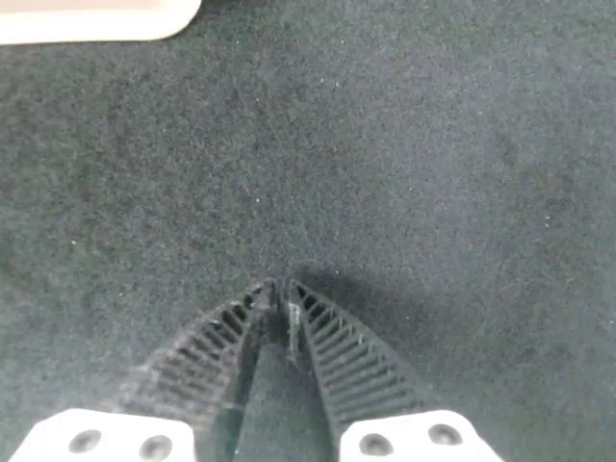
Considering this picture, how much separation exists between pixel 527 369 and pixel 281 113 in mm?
109

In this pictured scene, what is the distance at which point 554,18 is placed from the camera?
144 millimetres

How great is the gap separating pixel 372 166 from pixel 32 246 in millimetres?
101

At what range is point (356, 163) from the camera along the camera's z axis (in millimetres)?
133

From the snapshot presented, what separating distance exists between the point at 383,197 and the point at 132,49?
8.7 cm

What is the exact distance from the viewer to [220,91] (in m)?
0.131

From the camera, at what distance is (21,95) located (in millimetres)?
126

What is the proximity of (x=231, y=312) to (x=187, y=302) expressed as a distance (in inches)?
0.88

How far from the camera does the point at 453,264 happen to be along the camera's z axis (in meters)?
0.134

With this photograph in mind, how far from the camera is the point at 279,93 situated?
13.3 centimetres

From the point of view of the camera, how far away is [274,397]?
0.132m

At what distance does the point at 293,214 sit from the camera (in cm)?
13.1

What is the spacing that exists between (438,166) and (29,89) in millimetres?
123

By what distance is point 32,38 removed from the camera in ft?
0.412

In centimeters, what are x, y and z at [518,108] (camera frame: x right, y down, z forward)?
(6.9, -3.7, 14.0)

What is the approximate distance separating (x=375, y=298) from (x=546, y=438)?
6.9cm

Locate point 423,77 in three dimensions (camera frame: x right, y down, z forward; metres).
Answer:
(0.038, -0.046, 0.138)

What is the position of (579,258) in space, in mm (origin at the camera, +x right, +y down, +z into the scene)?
(87, 10, 137)
